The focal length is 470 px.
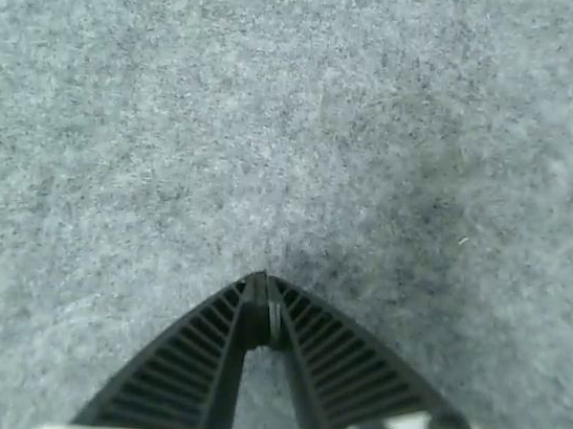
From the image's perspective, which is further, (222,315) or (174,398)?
(222,315)

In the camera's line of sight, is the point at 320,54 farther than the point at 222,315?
Yes

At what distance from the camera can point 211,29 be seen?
0.617 ft

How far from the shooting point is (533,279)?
163 millimetres

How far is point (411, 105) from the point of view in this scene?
0.594 feet

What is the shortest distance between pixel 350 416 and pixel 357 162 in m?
0.11

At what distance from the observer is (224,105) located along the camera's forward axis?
7.04 inches

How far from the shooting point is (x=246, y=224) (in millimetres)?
166

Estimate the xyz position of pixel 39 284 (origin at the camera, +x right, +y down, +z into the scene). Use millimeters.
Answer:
(-81, 23, 158)

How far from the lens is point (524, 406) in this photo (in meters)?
0.15

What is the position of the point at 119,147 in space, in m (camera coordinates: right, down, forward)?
(-0.060, -0.025, 0.173)

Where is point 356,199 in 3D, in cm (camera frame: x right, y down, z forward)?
(2.5, -0.5, 17.0)

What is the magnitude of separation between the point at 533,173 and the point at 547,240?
2.6 cm

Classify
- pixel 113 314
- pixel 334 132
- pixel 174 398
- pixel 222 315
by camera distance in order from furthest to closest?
pixel 334 132, pixel 113 314, pixel 222 315, pixel 174 398

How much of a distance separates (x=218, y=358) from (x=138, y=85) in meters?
0.12

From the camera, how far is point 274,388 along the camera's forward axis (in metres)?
0.15

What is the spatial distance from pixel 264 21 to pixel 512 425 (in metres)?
0.17

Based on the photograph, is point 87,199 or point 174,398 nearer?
point 174,398

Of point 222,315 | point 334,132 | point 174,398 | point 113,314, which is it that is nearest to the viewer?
point 174,398

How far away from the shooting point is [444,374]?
0.15 metres

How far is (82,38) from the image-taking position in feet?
0.61

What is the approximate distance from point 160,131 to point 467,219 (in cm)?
11.6

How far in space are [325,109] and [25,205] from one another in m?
0.11
